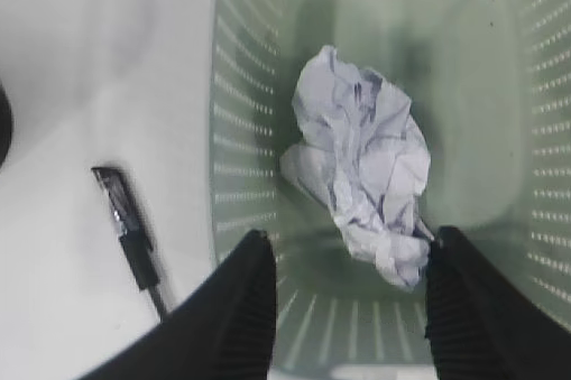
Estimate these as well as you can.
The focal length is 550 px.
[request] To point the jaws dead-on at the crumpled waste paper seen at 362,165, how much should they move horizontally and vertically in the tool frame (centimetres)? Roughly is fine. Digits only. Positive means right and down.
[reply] (1, 4)
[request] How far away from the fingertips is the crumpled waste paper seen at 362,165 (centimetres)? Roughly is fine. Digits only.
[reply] 11
